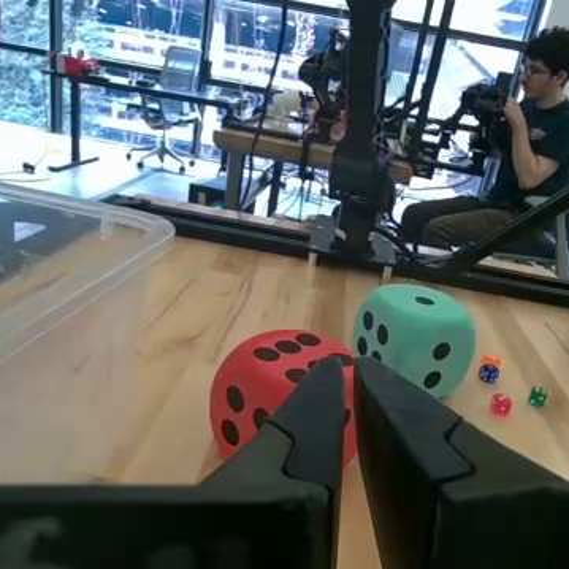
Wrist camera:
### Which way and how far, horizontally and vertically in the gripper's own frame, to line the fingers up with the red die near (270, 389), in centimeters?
3.1 centimeters left and 9.9 centimeters down

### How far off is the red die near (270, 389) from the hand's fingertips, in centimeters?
19.3 centimeters

